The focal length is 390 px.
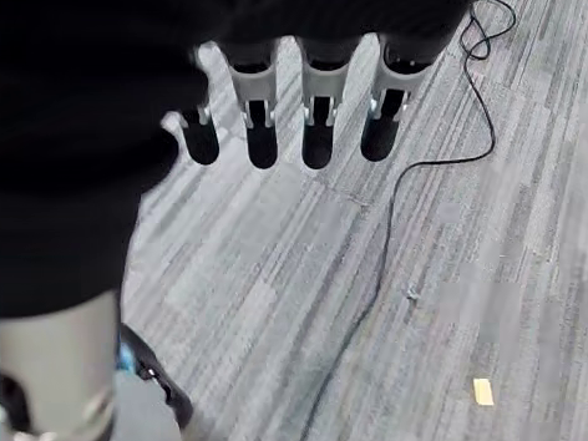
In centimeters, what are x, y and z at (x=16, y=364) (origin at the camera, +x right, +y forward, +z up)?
(-6.6, 9.5, -3.5)

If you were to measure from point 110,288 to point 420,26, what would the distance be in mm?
90

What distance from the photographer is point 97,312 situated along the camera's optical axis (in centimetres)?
9.7

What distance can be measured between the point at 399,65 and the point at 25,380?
0.442ft

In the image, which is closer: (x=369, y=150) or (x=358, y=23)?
(x=358, y=23)

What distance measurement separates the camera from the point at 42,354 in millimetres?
95

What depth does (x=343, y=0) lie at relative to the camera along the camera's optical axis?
0.071 meters

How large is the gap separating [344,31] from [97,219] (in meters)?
0.059

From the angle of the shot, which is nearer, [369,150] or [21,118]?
[21,118]

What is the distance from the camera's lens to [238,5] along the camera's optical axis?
64mm

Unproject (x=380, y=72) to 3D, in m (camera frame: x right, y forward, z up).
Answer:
(0.029, 0.133, 0.049)

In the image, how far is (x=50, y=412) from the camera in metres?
0.110

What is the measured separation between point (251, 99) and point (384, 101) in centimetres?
5.4

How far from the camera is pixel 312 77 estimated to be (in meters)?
0.146

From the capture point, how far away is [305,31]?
0.079 m

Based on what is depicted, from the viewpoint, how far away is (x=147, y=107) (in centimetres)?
6.5

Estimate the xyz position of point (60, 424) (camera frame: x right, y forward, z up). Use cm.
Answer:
(-6.8, 11.4, -6.0)

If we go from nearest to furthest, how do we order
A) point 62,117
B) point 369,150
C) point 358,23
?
point 62,117 < point 358,23 < point 369,150

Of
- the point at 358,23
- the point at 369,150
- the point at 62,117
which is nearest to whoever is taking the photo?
the point at 62,117

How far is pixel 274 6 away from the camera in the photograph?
7.0 centimetres
